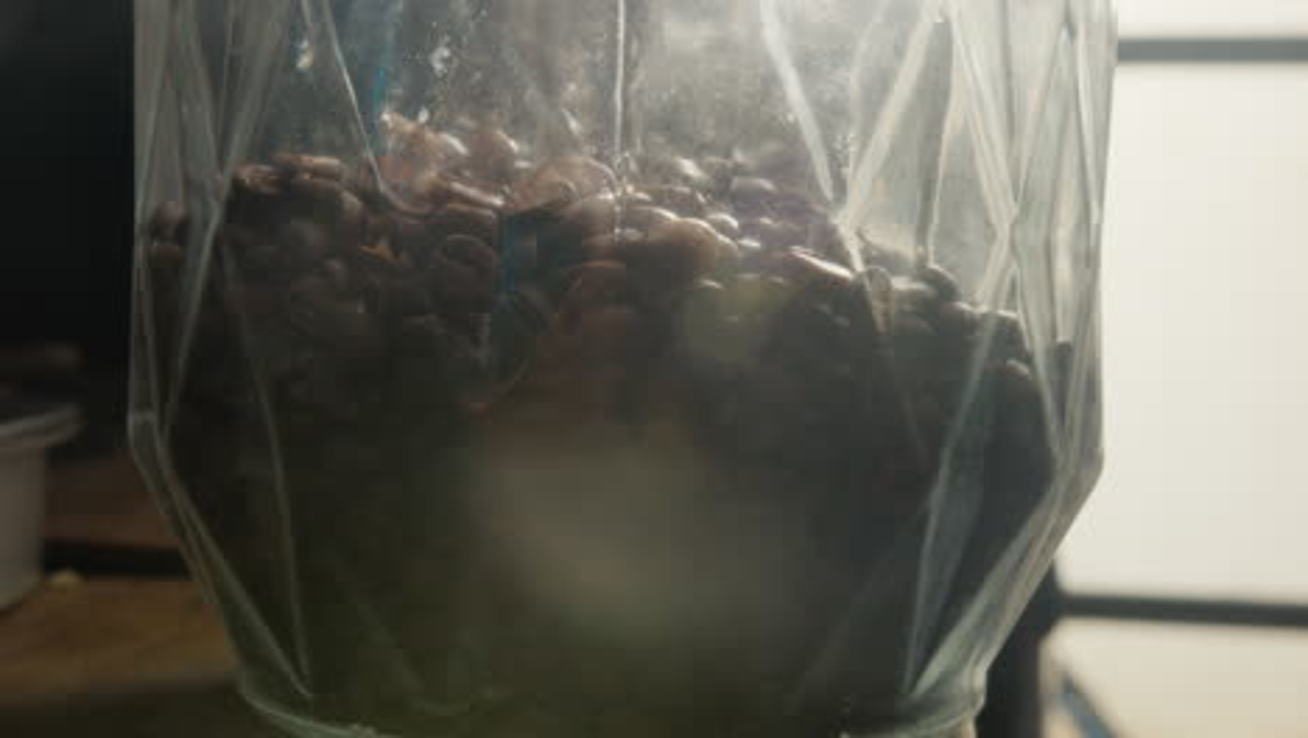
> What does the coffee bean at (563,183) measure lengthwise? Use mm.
around 11 mm
